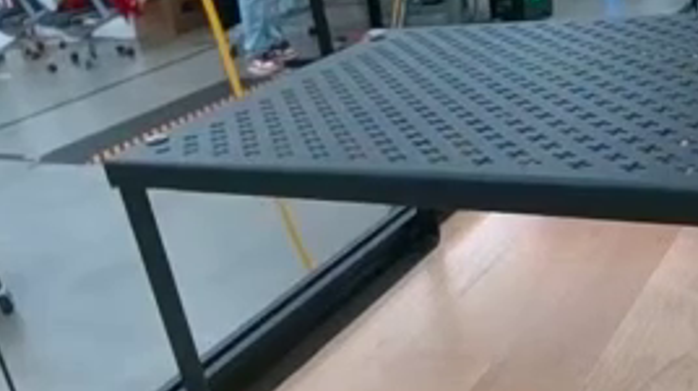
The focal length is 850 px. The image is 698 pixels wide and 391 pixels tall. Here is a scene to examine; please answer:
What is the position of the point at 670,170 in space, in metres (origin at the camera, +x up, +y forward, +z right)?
(0.007, 0.228, 0.089)

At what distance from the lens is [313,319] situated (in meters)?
0.468

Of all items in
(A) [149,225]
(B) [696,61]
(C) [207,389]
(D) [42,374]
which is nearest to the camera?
(B) [696,61]

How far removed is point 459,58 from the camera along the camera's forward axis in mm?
400

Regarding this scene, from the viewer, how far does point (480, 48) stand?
0.409 meters

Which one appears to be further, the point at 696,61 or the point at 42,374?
the point at 42,374

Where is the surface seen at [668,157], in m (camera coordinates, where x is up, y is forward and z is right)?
(0.011, 0.236, 0.092)

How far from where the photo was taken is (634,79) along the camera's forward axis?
31.3 centimetres

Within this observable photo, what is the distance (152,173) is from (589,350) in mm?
216

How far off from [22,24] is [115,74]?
527 millimetres

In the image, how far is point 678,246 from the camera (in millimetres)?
470

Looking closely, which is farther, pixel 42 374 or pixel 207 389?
pixel 42 374

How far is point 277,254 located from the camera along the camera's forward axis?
2.163 m

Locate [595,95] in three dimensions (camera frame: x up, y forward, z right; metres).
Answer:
(0.036, 0.306, 0.090)

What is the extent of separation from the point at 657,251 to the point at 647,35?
148mm

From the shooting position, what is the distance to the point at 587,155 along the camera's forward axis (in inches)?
9.89

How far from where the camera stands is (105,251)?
9.080 ft

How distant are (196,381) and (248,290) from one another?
1.617 m

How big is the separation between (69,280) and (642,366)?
97.27 inches

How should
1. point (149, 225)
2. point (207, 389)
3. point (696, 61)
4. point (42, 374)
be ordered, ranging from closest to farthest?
point (696, 61)
point (149, 225)
point (207, 389)
point (42, 374)

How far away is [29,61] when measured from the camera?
4440 mm

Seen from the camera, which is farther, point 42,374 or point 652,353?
point 42,374

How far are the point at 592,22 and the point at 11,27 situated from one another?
416.5 cm
